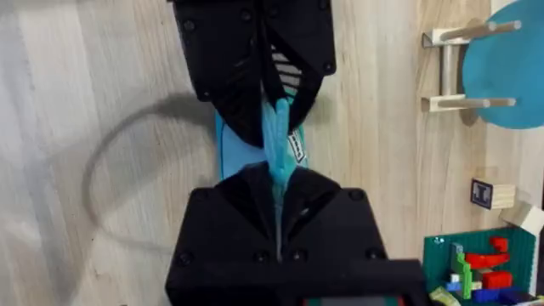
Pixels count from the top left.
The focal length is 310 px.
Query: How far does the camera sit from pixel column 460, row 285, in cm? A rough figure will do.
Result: ~36 cm
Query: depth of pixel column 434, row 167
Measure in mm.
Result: ~357 mm
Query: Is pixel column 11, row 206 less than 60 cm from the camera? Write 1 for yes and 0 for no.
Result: 1
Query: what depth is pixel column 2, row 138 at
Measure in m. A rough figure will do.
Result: ~0.27 m
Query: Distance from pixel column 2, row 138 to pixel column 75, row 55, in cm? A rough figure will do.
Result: ~10 cm
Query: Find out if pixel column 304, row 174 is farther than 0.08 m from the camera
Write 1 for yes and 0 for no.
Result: 1
